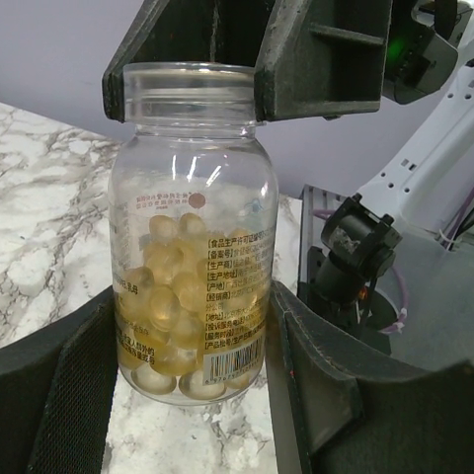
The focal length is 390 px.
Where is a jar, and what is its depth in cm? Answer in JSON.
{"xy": [193, 185], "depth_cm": 9.4}
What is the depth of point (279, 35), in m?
0.101
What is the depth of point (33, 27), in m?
0.726
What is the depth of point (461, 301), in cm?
62.4
